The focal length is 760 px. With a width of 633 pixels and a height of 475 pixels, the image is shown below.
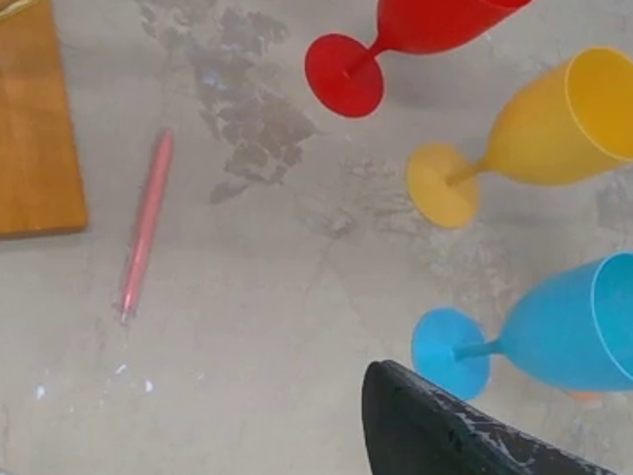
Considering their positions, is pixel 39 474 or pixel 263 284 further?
pixel 263 284

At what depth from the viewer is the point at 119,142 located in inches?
20.43

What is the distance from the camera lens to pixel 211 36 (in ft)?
1.916

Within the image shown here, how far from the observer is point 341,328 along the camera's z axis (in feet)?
1.889

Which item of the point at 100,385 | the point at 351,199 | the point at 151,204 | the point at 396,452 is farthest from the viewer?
the point at 351,199

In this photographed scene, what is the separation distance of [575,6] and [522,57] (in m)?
0.114

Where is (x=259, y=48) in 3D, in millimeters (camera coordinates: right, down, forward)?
(-47, -149, 606)

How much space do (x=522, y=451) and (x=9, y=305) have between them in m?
0.408

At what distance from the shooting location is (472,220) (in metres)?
0.675

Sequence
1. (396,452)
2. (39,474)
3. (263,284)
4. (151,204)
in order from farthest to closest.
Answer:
(263,284) → (151,204) → (39,474) → (396,452)

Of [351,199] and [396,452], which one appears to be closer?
[396,452]

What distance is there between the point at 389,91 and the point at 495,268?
173 millimetres

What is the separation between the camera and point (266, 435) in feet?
1.708

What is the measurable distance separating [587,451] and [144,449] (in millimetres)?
387

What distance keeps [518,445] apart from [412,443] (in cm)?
2.1

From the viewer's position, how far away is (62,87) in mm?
484

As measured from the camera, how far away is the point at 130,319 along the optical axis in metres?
0.489

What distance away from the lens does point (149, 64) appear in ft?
1.800

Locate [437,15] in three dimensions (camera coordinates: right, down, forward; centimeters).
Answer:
(7.4, -14.3, 51.7)

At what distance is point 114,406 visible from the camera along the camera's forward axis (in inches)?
18.45

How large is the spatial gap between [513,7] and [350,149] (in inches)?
6.61

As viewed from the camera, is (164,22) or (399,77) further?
(399,77)

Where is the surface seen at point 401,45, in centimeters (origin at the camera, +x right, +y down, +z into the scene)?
(5.7, -13.6, 56.2)
